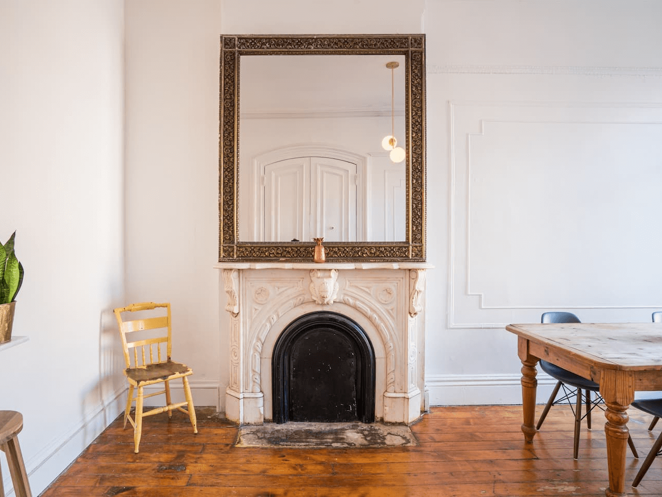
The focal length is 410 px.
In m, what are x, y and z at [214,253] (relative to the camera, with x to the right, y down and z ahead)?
(-1.04, 0.05, 3.70)

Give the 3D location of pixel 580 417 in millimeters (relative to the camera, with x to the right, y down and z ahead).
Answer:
(1671, 1131, 2722)

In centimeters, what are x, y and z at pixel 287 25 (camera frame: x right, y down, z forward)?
(-36, -189, 349)

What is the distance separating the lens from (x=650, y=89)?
381 centimetres

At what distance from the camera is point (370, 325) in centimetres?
343

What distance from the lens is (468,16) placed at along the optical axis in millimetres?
3743

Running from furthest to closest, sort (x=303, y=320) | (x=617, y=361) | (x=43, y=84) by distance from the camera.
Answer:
(x=303, y=320) → (x=43, y=84) → (x=617, y=361)

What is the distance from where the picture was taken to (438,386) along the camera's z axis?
3754 mm

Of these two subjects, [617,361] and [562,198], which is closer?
[617,361]

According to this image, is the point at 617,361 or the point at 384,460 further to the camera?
the point at 384,460

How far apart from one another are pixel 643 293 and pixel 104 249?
4.80 m

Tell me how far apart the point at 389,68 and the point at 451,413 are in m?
3.02

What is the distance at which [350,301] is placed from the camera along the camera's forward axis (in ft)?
11.2

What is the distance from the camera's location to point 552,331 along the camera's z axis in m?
2.89

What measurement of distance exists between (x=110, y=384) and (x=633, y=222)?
487 centimetres

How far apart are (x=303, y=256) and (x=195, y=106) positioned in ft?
5.52

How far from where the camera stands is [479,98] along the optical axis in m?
3.76

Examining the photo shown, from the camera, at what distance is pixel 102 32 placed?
3277 mm

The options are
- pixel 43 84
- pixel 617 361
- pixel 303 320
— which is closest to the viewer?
pixel 617 361

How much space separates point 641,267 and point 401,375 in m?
2.53

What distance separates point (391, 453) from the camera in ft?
9.46

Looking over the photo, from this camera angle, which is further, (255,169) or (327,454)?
(255,169)

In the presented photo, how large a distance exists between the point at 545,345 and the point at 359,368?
57.3 inches
